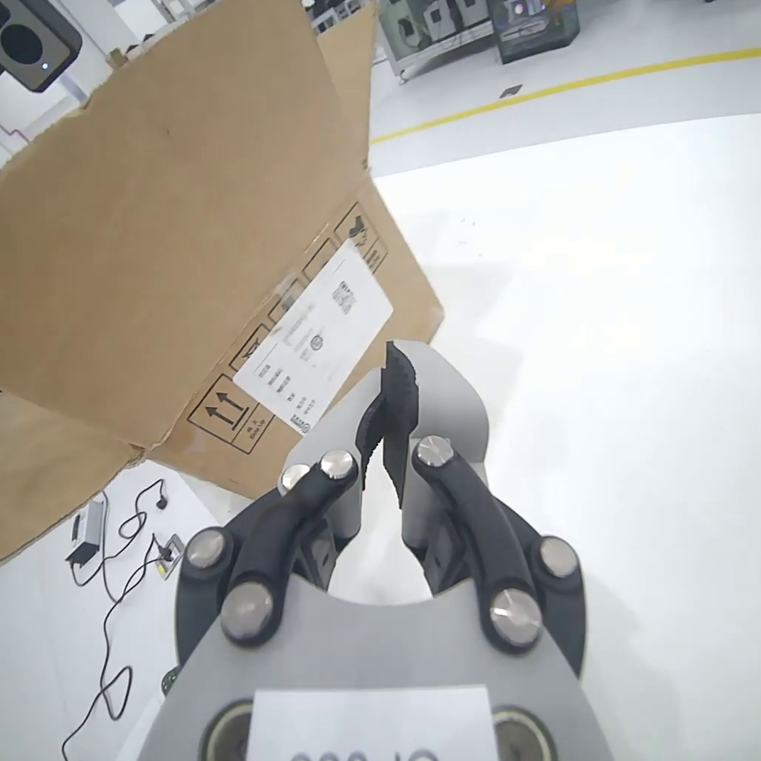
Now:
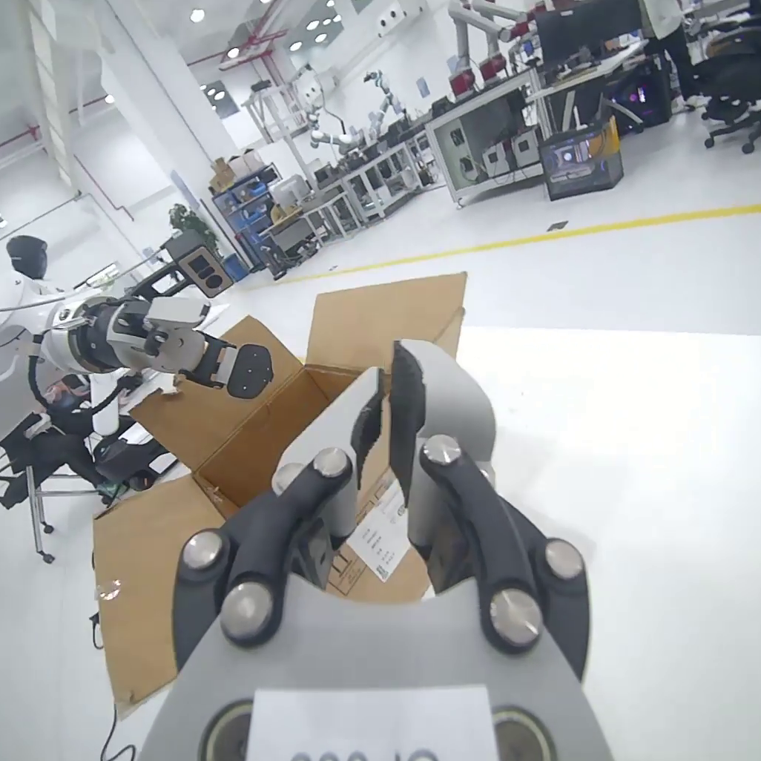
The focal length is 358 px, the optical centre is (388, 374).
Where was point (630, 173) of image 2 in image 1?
[587, 27]
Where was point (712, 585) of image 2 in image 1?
[716, 382]
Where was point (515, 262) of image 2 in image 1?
[466, 137]
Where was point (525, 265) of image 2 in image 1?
[477, 139]
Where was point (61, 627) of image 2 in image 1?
[40, 573]
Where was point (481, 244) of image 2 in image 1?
[428, 121]
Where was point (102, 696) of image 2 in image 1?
[92, 627]
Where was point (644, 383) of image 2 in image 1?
[617, 185]
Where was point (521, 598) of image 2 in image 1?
on the gripper
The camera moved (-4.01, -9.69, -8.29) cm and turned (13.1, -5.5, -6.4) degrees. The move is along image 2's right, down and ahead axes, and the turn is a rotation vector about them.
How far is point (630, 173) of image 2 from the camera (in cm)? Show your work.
In image 1: (587, 27)
Lens distortion: too large to triangulate
Depth by eye ≈ 247.9 cm
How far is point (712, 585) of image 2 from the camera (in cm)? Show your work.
In image 1: (716, 382)
Lens distortion: too large to triangulate
Depth by eye ≈ 26.7 cm
